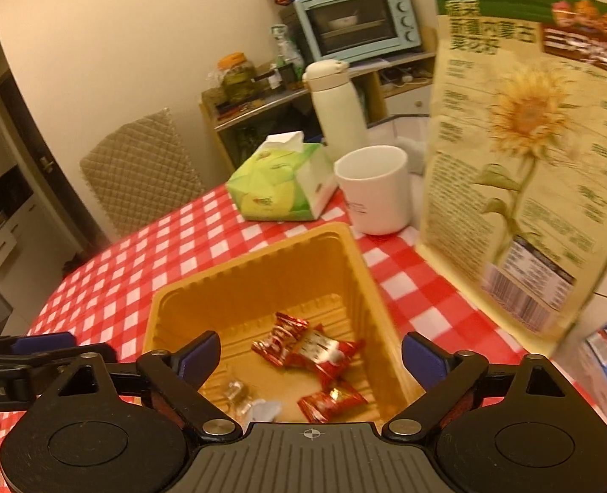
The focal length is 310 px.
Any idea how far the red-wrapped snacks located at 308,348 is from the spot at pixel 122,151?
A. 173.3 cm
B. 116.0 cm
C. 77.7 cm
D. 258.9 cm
B.
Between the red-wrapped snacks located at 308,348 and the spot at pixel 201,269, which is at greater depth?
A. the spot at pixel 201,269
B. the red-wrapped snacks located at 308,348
A.
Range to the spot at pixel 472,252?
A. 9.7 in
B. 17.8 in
A.
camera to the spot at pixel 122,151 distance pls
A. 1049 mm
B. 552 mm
A.
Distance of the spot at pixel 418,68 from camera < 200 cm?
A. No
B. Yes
B.
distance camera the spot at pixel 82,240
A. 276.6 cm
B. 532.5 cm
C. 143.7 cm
A.
